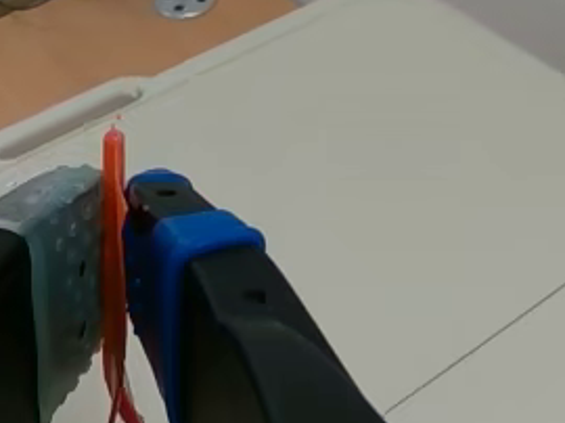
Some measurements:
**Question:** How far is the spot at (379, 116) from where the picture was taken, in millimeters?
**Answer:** 511 mm

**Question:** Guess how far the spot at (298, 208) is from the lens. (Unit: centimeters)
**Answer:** 46.3 cm

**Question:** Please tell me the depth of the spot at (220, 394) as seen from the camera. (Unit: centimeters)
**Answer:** 8.8 cm

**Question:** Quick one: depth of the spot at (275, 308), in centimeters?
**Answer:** 8.9 cm

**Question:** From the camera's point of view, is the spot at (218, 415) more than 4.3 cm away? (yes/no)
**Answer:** yes

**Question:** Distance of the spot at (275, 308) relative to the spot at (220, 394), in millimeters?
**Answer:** 11 mm

